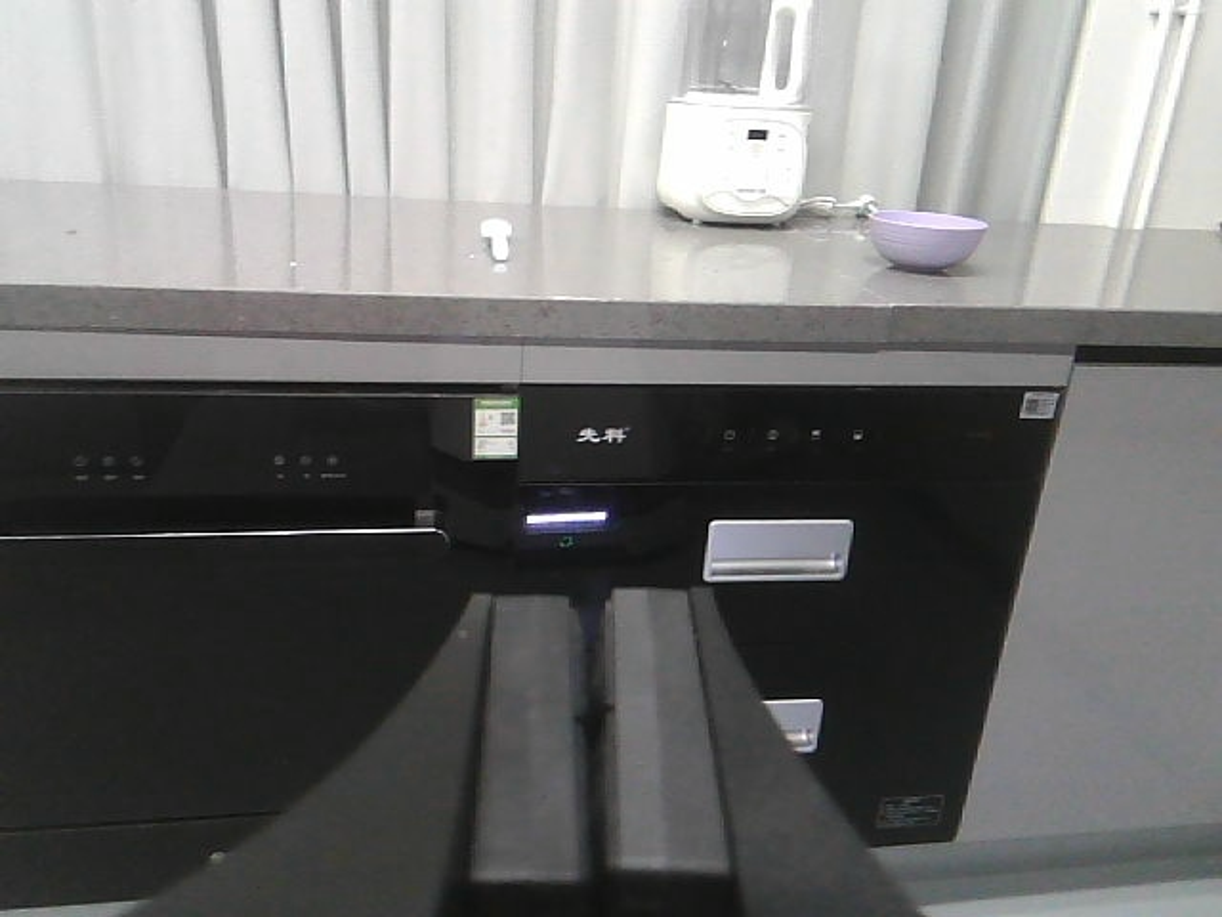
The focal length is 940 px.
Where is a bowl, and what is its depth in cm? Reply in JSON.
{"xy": [919, 239], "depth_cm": 108.5}
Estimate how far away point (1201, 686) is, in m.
1.216
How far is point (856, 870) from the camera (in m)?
0.070
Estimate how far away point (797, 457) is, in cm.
101.7
